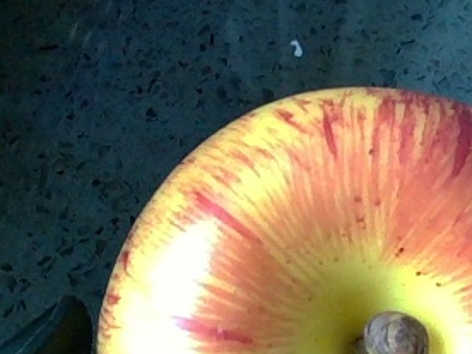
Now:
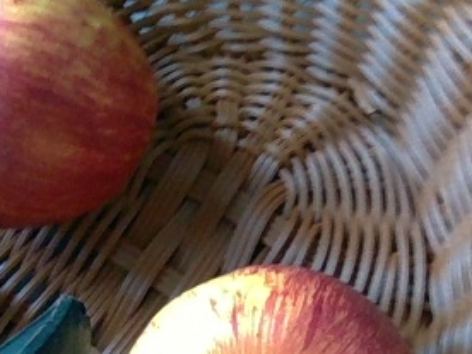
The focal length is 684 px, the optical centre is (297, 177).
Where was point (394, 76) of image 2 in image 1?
out of view
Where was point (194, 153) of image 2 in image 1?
out of view
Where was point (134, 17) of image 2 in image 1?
out of view
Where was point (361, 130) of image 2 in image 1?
out of view
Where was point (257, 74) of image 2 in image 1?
out of view
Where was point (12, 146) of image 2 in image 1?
out of view
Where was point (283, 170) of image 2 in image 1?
out of view
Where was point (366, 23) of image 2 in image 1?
out of view
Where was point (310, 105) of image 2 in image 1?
out of view
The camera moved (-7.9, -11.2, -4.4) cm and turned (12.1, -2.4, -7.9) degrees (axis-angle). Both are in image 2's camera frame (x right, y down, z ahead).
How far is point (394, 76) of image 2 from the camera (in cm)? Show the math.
Same point in image 1: out of view, so can't triangulate
Depth ≈ 22.6 cm
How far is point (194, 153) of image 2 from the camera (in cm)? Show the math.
Same point in image 1: out of view, so can't triangulate
Depth ≈ 23.5 cm
